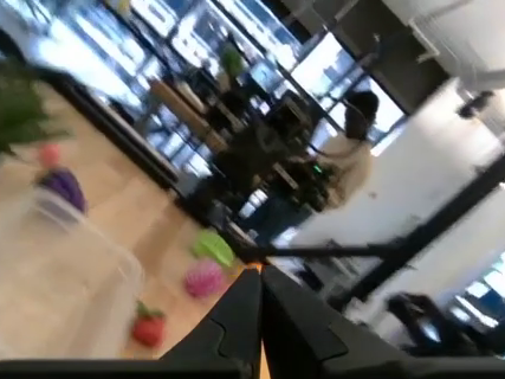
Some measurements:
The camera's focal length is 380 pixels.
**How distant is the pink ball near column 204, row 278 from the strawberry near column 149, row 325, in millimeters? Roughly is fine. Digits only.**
151

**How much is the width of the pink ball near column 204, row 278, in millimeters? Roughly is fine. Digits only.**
52

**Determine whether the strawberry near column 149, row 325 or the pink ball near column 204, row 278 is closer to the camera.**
strawberry

